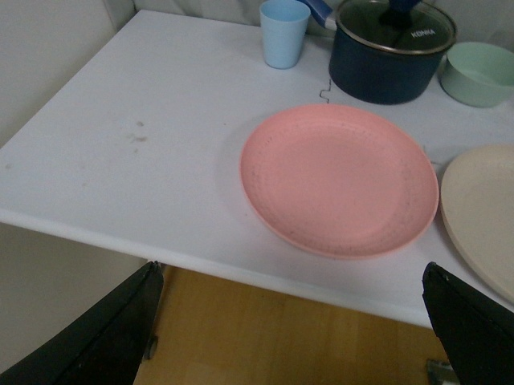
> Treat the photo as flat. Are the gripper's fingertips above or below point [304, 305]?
above
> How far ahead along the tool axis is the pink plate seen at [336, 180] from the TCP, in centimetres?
27.5 cm
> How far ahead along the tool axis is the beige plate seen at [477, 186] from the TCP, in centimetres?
26.0 cm
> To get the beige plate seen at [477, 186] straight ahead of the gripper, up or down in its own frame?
down
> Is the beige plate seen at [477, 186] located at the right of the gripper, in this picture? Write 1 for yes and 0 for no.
1
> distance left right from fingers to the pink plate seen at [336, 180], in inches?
right 3.5 in
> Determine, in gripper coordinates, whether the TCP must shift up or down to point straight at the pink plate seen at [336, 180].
down
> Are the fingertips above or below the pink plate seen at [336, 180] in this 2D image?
below
